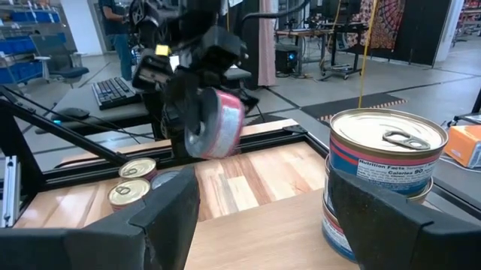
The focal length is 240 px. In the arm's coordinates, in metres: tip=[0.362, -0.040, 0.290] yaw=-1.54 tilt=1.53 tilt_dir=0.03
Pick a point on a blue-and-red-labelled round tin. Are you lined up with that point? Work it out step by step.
Blue-and-red-labelled round tin: pixel (388, 142)
Spot straight below the gripper: below the picture
Error right in the picture: about 0.096 m
Error up in the picture: about 0.072 m
Picture right, in the arm's axes = (cos(yaw), sin(yaw)) = (cos(-1.54), sin(-1.54)) = (0.031, -1.000)
Picture up, in the arm's axes = (-sin(yaw), cos(yaw)) = (1.000, 0.031)
Move = error right * picture right + error up * picture up = 0.096 * (0.031, -1.000) + 0.072 * (1.000, 0.031) = (0.075, -0.094) m
Goal = tip + move = (0.362, -0.040) + (0.075, -0.094) = (0.437, -0.134) m
Distance to move = sqrt(0.075^2 + (-0.094)^2) = 0.120 m
Lined up (within 0.02 m)? 0.120 >= 0.02, so no
